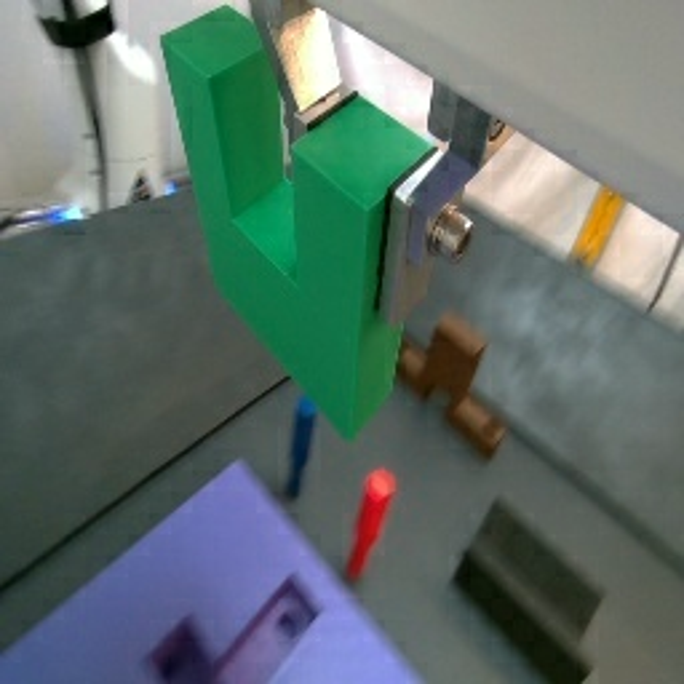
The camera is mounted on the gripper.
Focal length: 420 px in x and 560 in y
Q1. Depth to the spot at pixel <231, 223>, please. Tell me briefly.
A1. It's roughly 17.3 cm from the lens.

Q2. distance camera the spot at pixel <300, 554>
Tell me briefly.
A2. The camera is 35.6 cm from the spot at pixel <300, 554>.

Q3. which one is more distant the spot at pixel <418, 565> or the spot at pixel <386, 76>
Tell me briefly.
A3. My answer is the spot at pixel <386, 76>.

